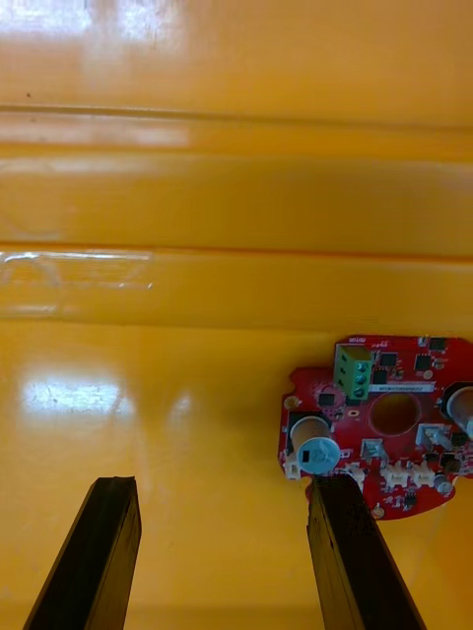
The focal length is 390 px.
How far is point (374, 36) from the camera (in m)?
0.105
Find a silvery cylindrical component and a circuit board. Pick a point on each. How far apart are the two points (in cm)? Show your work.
Silvery cylindrical component: pixel (312, 445), depth ≈ 13.9 cm
Circuit board: pixel (396, 420), depth ≈ 15.6 cm
Offset in the image plane ≈ 3.8 cm
Depth offset = 15.6 - 13.9 = 1.7 cm
Straight-line distance = sqrt(offset in the image plane^2 + depth offset^2) = sqrt(3.8^2 + 1.7^2) = 4.2 cm
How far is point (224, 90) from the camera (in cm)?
11.0
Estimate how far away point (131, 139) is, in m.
0.112
